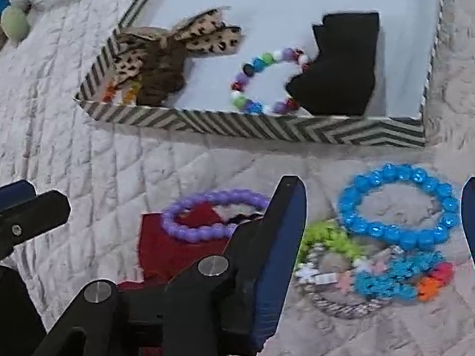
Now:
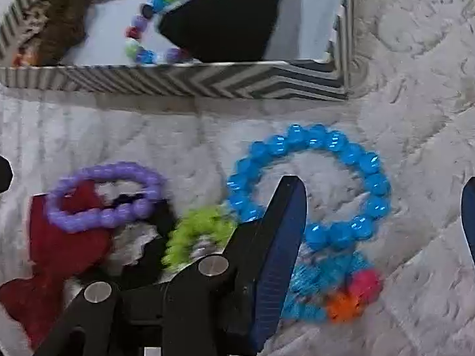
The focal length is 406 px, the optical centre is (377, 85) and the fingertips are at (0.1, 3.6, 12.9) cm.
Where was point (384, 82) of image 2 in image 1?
[451, 134]
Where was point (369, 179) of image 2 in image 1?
[444, 201]
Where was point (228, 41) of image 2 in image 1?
[340, 101]
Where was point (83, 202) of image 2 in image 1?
[204, 219]
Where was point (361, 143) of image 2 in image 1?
[437, 177]
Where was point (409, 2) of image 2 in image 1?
[467, 75]
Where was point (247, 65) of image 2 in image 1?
[358, 119]
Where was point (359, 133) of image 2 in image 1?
[435, 170]
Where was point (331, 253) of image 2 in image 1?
[419, 251]
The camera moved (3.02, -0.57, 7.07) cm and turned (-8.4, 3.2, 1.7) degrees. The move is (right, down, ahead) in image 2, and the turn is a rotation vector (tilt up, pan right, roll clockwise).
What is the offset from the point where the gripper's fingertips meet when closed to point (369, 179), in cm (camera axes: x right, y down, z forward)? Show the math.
Same point in image 1: (444, 201)
Lens distortion: too large to triangulate
Depth by eye ≈ 15.7 cm
Right of the camera = (x − centre x) × depth / focal length = (369 − 377) × 15.7 / 406 = -0.3 cm
Down from the camera = (y − centre y) × depth / focal length = (179 − 85) × 15.7 / 406 = 3.6 cm
From the fingertips = (right, down, depth) − fingertips = (-0.3, 3.6, 15.7) − (0.1, 3.6, 12.9) = (-0.4, 0.0, 2.8) cm
Would the fingertips close on that exact spot? no
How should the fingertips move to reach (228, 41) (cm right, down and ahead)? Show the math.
Same point in image 1: (340, 101)
Lens distortion: too large to triangulate
Depth by eye ≈ 17.3 cm
Right of the camera ≈ -6.7 cm
Down from the camera ≈ -2.0 cm
From the fingertips = (right, down, depth) − fingertips = (-6.7, -2.0, 17.3) − (0.1, 3.6, 12.9) = (-6.8, -5.6, 4.4) cm
Would the fingertips close on that exact spot? no
